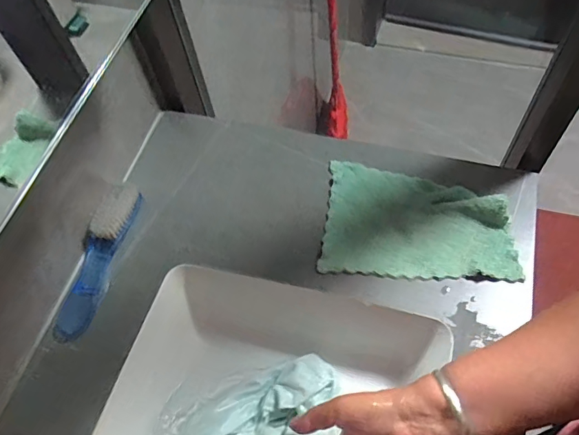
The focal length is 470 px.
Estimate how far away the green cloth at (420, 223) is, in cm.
54.7
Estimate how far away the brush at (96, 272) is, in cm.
53.4
